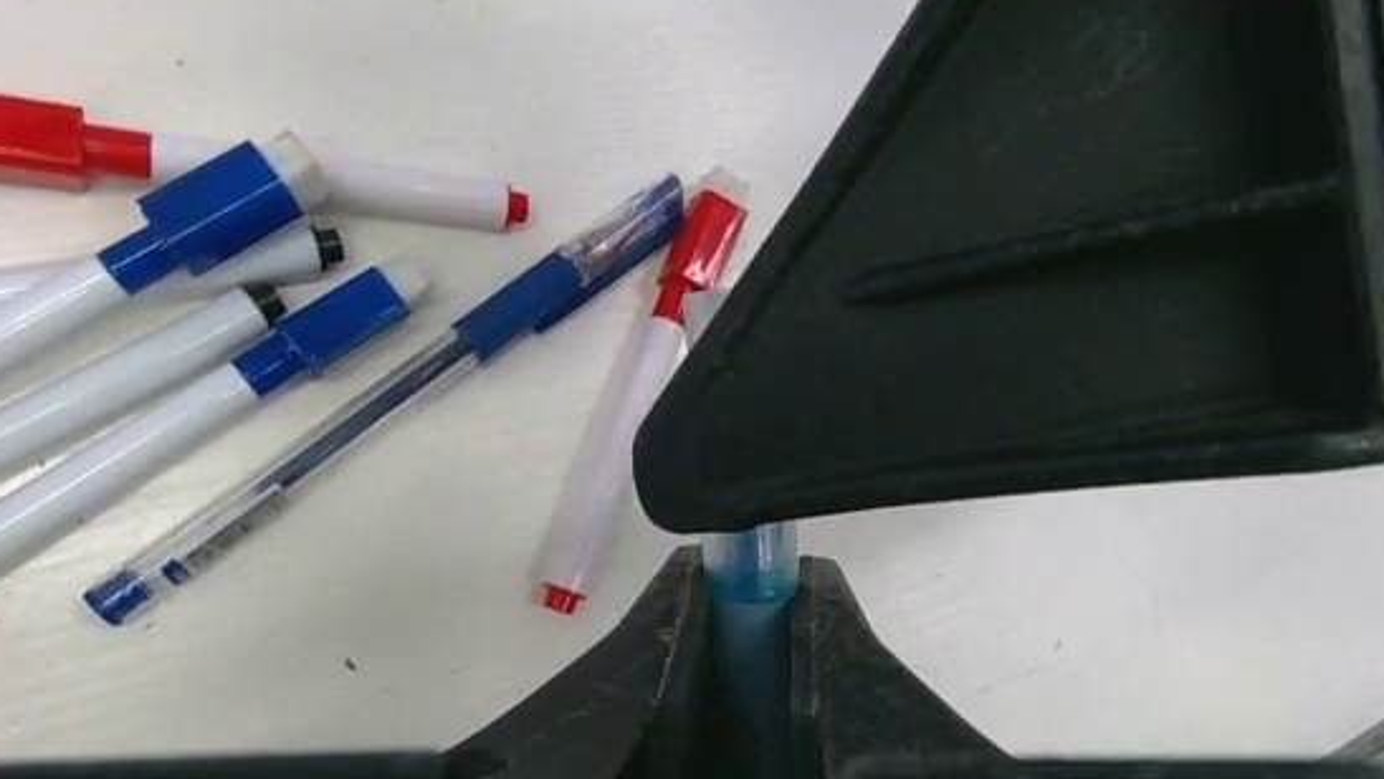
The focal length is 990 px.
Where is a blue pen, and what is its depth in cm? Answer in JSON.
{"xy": [646, 221], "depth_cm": 23.3}
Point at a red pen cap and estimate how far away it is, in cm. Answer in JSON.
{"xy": [712, 226], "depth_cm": 23.6}
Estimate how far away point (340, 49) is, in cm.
20.8
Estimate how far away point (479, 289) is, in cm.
21.9
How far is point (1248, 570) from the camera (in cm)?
34.1
